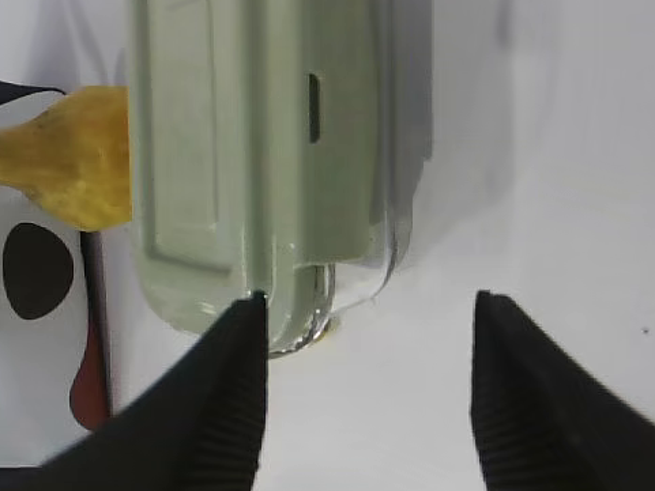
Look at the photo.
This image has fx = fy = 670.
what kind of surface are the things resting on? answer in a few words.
a plain white surface
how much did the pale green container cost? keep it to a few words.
can't tell from the photo
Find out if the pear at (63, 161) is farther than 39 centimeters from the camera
no
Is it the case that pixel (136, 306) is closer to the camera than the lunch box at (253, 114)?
no
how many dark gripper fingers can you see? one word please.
two
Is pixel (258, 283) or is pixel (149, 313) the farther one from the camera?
pixel (149, 313)
